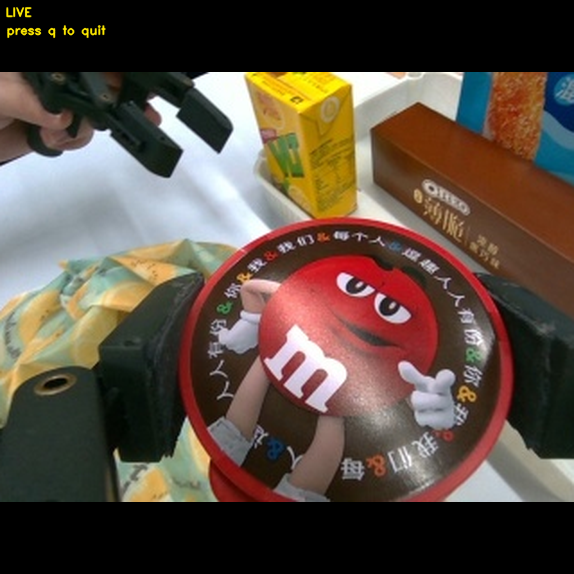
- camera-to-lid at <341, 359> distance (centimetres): 8
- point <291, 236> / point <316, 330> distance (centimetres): 3
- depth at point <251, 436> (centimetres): 7
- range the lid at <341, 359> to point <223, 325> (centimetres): 3
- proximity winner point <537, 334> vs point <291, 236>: point <537, 334>
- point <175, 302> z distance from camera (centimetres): 9
